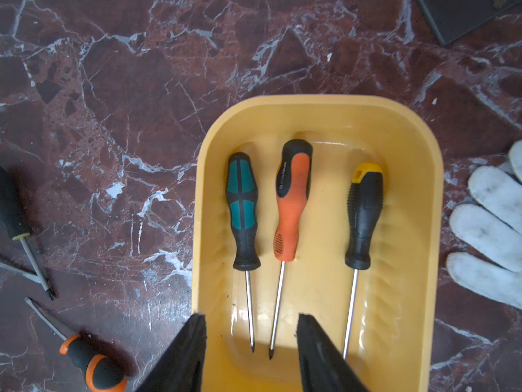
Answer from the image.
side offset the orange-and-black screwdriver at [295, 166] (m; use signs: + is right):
0.036
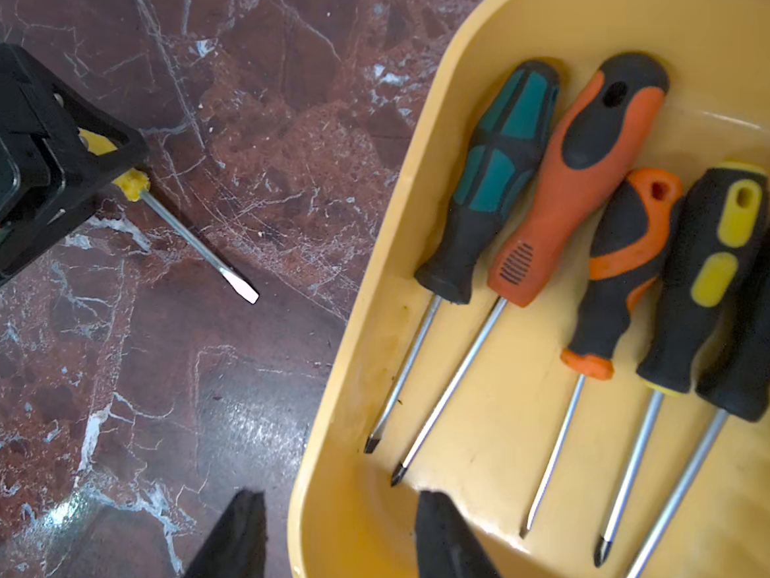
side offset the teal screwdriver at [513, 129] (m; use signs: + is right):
0.068
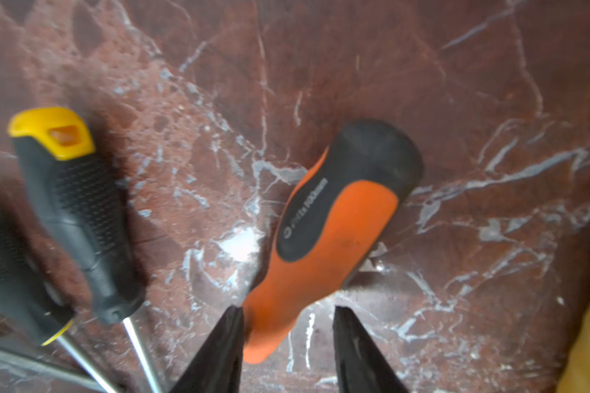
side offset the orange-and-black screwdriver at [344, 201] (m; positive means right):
0.014
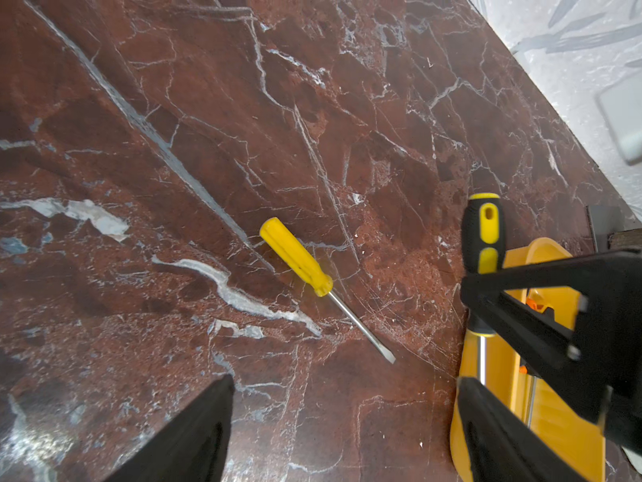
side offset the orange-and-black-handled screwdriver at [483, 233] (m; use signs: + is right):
0.085
